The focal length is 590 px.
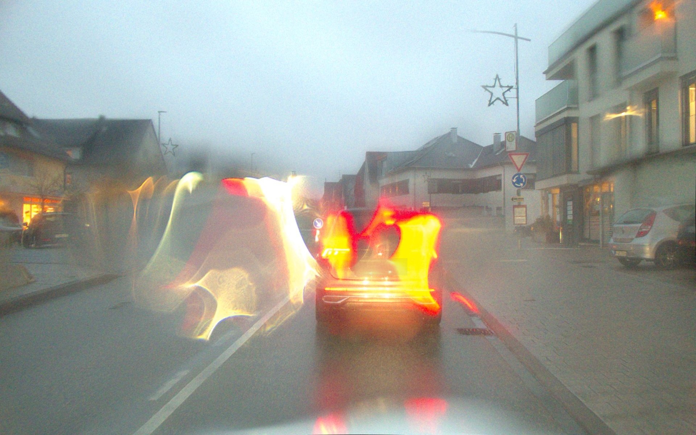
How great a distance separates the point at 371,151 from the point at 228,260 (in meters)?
12.2

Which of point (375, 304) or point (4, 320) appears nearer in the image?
point (375, 304)

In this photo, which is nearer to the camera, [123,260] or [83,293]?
[83,293]

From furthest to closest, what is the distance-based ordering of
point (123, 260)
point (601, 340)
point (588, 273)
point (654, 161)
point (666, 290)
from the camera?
point (654, 161) > point (123, 260) > point (588, 273) > point (666, 290) > point (601, 340)

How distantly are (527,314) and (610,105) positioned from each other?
64.8ft

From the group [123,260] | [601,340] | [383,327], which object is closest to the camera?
[601,340]

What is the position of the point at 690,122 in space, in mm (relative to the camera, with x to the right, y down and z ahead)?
(11651, -3012, 20284)

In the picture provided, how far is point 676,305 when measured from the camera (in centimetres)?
871

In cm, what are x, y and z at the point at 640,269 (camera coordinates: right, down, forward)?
(669, 123, 1365)

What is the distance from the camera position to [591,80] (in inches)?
1103

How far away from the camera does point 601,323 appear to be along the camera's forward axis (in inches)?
312

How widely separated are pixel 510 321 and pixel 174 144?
1439 inches

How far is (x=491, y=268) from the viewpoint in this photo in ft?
50.4

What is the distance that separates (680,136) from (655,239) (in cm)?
899

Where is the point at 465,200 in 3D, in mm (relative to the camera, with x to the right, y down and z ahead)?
(13498, -1595, 70596)

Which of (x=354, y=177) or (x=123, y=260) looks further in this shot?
(x=123, y=260)

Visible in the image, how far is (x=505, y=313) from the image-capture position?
920cm

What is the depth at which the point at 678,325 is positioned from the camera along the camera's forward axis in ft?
24.8

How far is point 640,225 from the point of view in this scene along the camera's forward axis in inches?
537

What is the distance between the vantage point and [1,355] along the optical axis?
250 inches

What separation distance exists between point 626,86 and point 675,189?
461cm

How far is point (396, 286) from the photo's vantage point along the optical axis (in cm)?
757

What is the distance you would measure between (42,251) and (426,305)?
2065 cm
